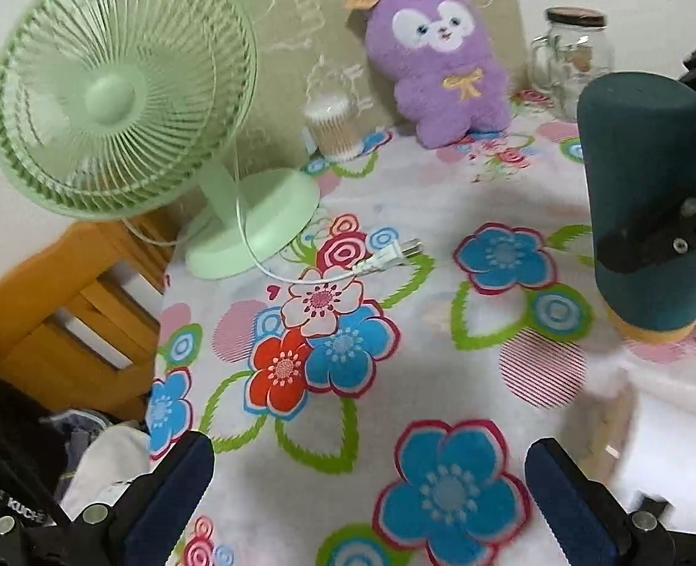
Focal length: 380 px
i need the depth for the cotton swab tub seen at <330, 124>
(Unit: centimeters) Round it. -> I'd say 42cm.
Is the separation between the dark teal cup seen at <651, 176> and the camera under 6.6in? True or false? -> True.
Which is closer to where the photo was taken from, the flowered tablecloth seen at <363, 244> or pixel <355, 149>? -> The flowered tablecloth seen at <363, 244> is closer.
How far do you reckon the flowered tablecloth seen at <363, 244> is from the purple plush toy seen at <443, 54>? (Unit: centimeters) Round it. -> I get 23cm.
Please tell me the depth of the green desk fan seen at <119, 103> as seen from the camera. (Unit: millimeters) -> It's about 196mm away.
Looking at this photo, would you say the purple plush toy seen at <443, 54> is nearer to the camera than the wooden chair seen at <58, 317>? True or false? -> True.
